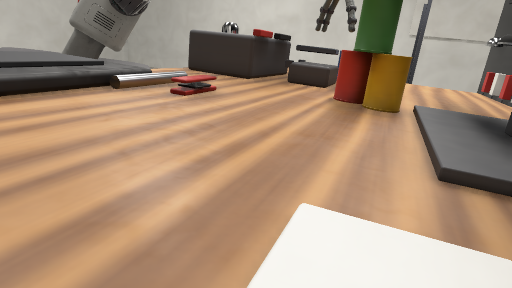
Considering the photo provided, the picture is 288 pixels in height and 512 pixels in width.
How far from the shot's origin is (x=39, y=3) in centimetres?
586.7

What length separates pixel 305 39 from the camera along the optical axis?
636.8cm

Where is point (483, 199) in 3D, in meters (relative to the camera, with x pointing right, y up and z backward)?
(0.156, -0.038, -0.224)

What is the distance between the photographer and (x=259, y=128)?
34.3 centimetres

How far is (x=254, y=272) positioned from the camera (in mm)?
127

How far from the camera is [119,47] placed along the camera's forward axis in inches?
44.96

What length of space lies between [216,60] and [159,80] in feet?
0.901

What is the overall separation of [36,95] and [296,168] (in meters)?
0.322

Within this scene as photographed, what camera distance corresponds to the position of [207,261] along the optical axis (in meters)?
0.131

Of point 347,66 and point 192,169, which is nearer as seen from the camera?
point 192,169

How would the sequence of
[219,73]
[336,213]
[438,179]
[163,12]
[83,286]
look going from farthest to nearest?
[163,12]
[219,73]
[438,179]
[336,213]
[83,286]

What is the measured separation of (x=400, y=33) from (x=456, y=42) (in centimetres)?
89.3

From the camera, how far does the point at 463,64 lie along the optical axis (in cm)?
548.8

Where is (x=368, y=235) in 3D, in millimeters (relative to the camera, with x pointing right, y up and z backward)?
(51, -41, -147)

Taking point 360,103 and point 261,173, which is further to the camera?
point 360,103

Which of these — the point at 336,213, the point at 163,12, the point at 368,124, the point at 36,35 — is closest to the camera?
the point at 336,213

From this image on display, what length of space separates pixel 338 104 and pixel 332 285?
473 mm

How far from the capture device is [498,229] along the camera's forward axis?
0.603ft

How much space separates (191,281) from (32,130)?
216mm

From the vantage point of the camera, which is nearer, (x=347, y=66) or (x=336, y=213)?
(x=336, y=213)

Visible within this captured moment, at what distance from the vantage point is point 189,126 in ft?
1.051

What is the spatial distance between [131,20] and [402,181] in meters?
1.134

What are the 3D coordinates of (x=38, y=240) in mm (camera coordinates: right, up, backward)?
(-88, -39, -132)
